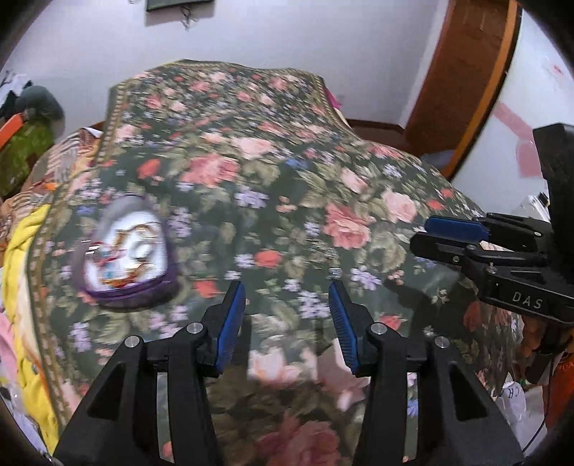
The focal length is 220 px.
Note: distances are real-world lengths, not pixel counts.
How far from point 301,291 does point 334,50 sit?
1696 millimetres

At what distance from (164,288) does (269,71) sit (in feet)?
2.627

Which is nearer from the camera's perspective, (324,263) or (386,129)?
(324,263)

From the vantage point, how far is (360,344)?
0.070 meters

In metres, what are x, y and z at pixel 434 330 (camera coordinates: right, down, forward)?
(0.127, 0.086, 0.146)

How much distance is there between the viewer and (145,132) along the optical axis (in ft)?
1.251

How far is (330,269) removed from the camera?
0.199 m

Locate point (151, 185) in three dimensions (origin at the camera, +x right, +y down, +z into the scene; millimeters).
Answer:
(-146, -49, 199)

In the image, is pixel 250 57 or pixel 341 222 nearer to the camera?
pixel 341 222

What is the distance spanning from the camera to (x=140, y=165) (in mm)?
209

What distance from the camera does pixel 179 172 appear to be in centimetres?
20.6

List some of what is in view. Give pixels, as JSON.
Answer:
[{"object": "wooden door", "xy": [462, 72]}]

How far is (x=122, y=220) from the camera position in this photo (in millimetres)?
159

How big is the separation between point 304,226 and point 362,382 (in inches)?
6.00

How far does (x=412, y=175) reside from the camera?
0.822 ft

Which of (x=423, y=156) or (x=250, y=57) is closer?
(x=250, y=57)

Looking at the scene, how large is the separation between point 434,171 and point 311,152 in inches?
8.26

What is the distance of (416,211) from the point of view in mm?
215
